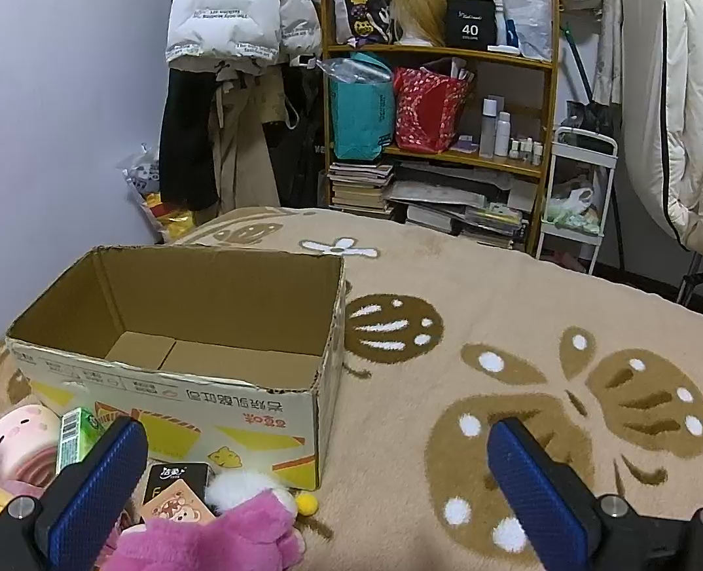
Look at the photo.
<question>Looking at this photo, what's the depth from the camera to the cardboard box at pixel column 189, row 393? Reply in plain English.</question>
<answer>Maybe 8.2in.</answer>
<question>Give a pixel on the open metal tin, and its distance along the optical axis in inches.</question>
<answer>I'd need a view that shows the open metal tin, and this one doesn't.</answer>
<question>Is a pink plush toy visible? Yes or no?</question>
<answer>Yes.</answer>
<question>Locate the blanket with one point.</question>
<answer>column 548, row 313</answer>
